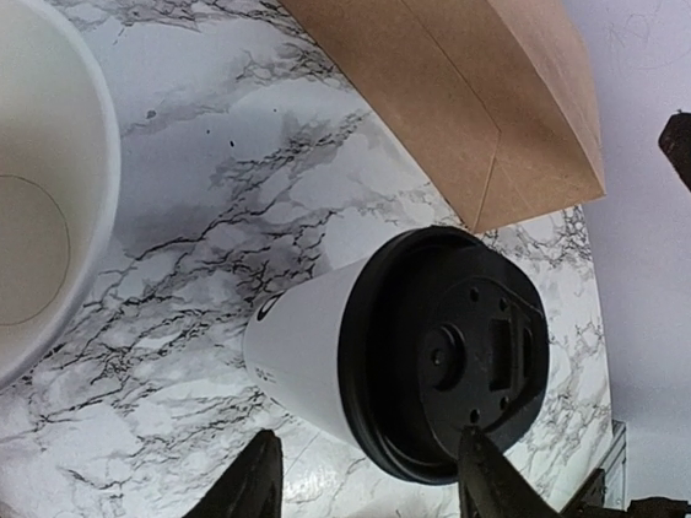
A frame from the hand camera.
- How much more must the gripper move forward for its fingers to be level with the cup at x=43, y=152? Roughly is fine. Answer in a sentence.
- Along the tool axis, the cup at x=43, y=152 sits beyond the tool tip by 5 cm.
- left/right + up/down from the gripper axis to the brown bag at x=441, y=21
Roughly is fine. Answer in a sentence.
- The in-plane displacement from the gripper axis to the brown bag at x=441, y=21 amounts to 4 cm to the right and 11 cm up.
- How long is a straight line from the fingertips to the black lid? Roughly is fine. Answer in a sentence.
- From the end effector fingertips to the black lid it is 4 cm.
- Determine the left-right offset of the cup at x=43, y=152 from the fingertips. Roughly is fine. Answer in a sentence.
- The lateral move that lines the hand up with the cup at x=43, y=152 is 11 cm to the left.
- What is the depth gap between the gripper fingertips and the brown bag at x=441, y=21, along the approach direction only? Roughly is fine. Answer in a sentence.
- The fingertips would draw even with the brown bag at x=441, y=21 after a forward move of 20 cm.
